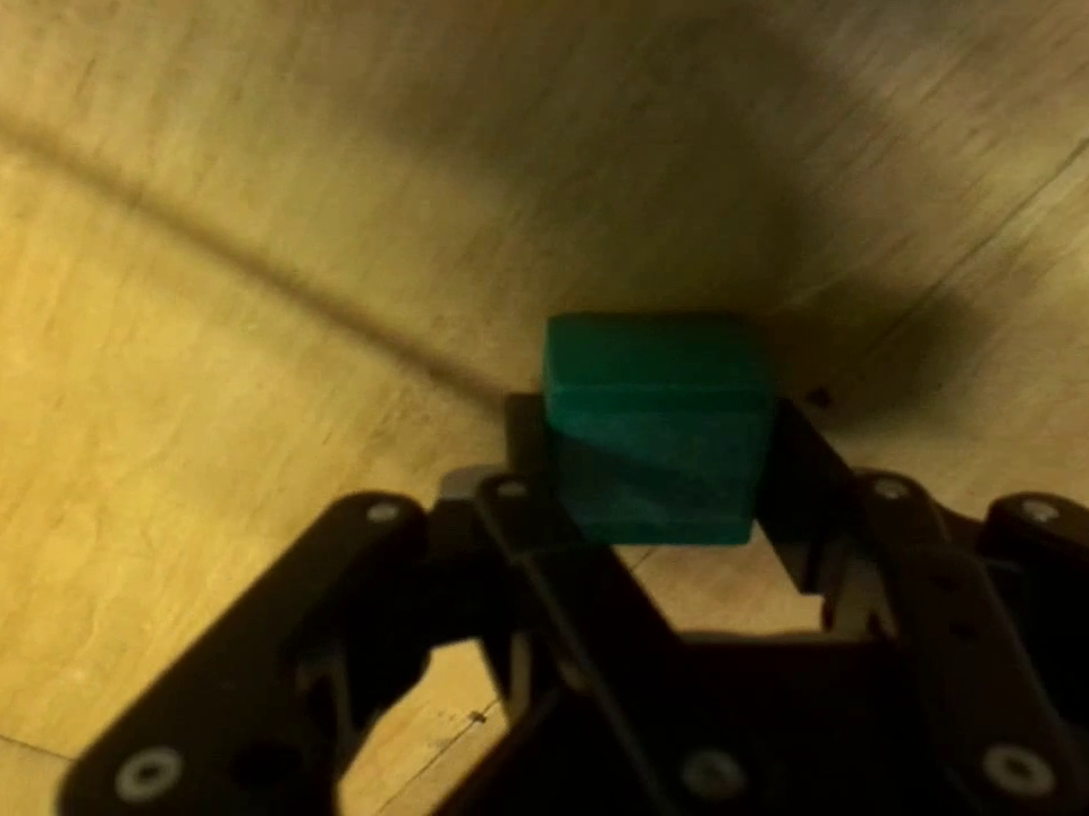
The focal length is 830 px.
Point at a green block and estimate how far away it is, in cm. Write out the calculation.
Location: (665, 452)
Opposite edges: (660, 315), (660, 544)
Size in the image = 544 - 315 = 229 px
Real size: about 4.4 cm
Distance from the camera = focal length * real size / size in the image = 830 * 4.4 / 229 = 15.9 cm
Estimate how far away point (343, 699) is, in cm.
10.1
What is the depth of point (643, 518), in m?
0.16
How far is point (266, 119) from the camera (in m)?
0.15
